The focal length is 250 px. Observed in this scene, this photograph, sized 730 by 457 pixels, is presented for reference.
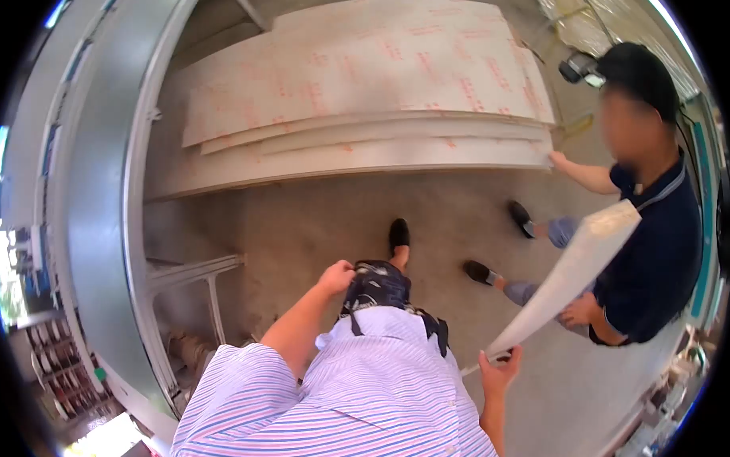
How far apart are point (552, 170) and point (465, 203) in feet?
1.62

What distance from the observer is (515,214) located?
3.837ft

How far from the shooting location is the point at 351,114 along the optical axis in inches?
33.23

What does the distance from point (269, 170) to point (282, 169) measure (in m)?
0.07

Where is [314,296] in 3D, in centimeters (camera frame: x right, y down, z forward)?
(-10.9, 14.7, 50.9)

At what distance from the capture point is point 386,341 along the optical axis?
42.1cm

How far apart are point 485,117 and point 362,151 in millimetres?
510

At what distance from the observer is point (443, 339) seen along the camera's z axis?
558 millimetres

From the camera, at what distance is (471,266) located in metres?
1.24

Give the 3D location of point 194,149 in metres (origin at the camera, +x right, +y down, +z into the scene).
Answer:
(-0.842, -0.385, 0.948)

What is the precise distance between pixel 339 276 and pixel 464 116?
0.73 meters

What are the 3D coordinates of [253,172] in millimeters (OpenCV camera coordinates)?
(-493, -245, 987)

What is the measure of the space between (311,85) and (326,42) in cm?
23.2

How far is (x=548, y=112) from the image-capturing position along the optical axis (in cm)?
77.0

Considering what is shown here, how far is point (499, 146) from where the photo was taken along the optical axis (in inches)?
33.44

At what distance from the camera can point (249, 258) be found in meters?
1.38

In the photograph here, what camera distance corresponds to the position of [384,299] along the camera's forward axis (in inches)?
23.39

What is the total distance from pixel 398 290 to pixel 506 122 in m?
0.78
